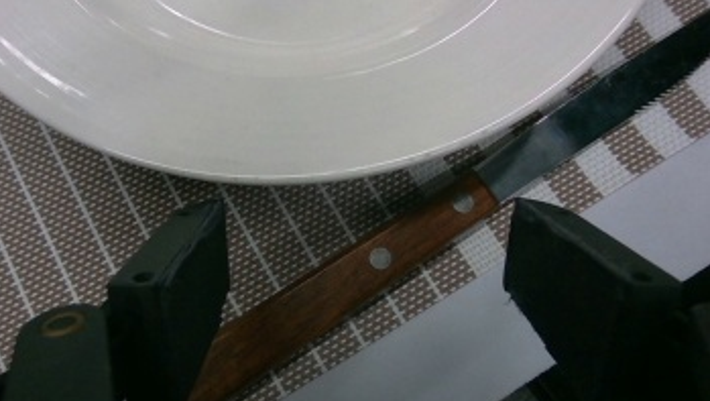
Along the viewing direction, how far away is the knife @ 430,226? Give it in cm.

11.9

Distance of the surface at 49,53 from camera < 20 centimetres?

yes

How far away does the surface at 60,125 sit from the point where this was shot? Give it in cm.

9.1

Estimate how far from the lens the surface at 605,157 is. Give it in cm.

13.4

I need the actual distance from the surface at 369,41 to the knife @ 430,226, not the on-screen one. Give it in cm.

5.4

Distance of the surface at 338,167 from the lens? Give it in cm.

9.3

What distance is the surface at 369,41 from the camera at? Give it in cm.

12.4

